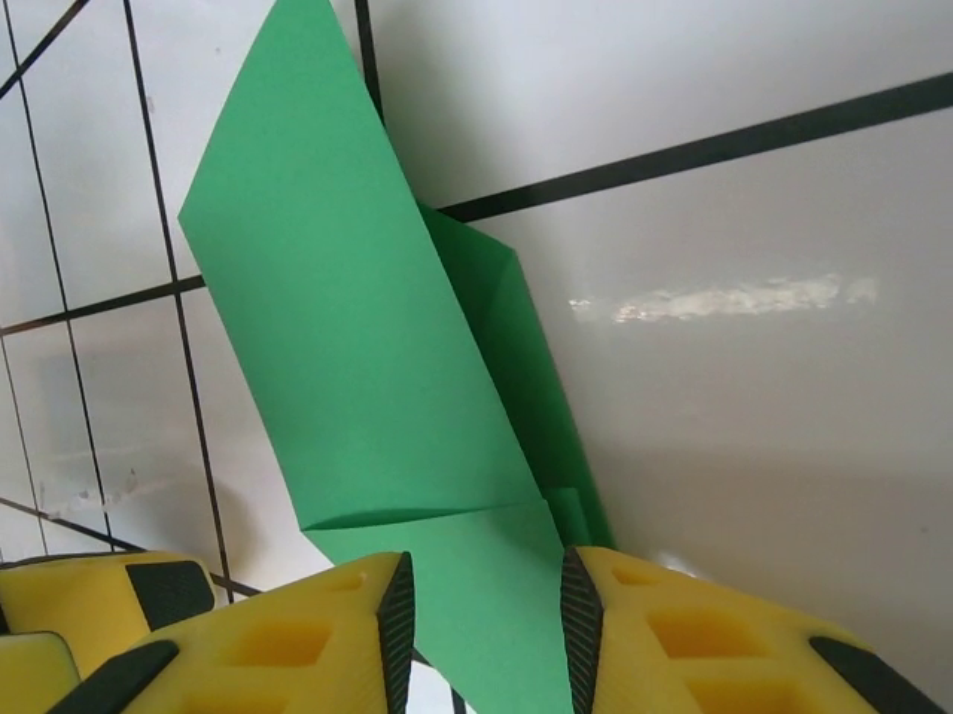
Prompt: is the gripper right of the green paper at 373,386
Reply YES or NO.
Response: YES

Prompt: Find the depth of the green paper at 373,386. Tell me briefly.
Response: The depth of the green paper at 373,386 is 12.6 centimetres.

